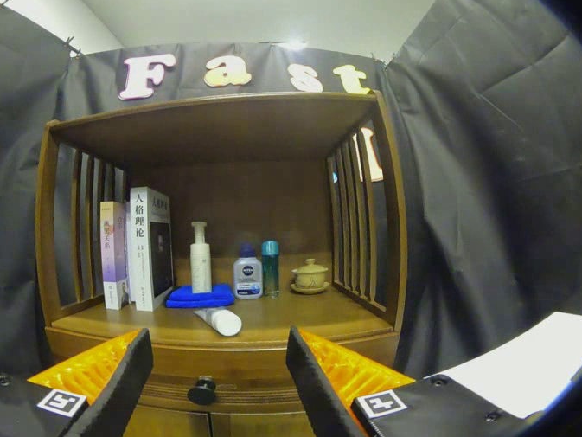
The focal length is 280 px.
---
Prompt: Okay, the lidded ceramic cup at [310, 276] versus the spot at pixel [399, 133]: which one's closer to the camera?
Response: lidded ceramic cup at [310, 276]

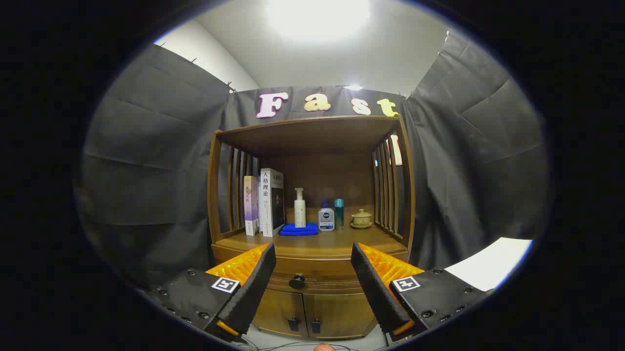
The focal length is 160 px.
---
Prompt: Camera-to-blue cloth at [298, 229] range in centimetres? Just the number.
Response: 53.0

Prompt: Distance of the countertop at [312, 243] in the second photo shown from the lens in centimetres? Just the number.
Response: 44.5

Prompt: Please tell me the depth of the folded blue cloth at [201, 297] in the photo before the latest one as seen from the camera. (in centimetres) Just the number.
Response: 50.7

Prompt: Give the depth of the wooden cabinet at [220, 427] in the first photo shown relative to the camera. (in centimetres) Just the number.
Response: 30.0

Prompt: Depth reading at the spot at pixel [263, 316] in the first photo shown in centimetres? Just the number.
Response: 45.9

